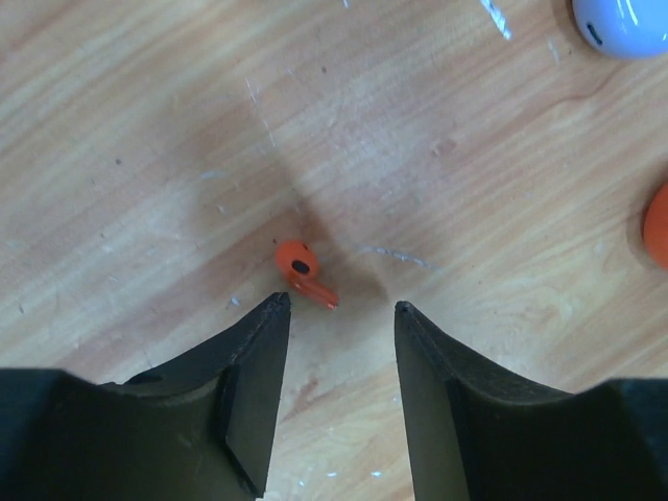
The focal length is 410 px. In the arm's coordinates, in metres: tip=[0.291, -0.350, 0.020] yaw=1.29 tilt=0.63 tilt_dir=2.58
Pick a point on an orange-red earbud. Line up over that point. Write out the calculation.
Orange-red earbud: pixel (297, 263)
Where the gripper would land: (335, 299)
Error right in the picture: about -0.015 m
Error up in the picture: about 0.015 m
Picture right, in the arm's axes = (cos(yaw), sin(yaw)) = (cos(1.29), sin(1.29)) = (0.277, 0.961)
Picture up, in the arm's axes = (-sin(yaw), cos(yaw)) = (-0.961, 0.277)
Move = error right * picture right + error up * picture up = -0.015 * (0.277, 0.961) + 0.015 * (-0.961, 0.277) = (-0.019, -0.010) m
Target = tip + move = (0.291, -0.350) + (-0.019, -0.010) = (0.272, -0.360) m
Length of the move = sqrt((-0.019)^2 + (-0.010)^2) = 0.021 m
Lined up before the move (within 0.02 m)? 0.021 >= 0.02, so no
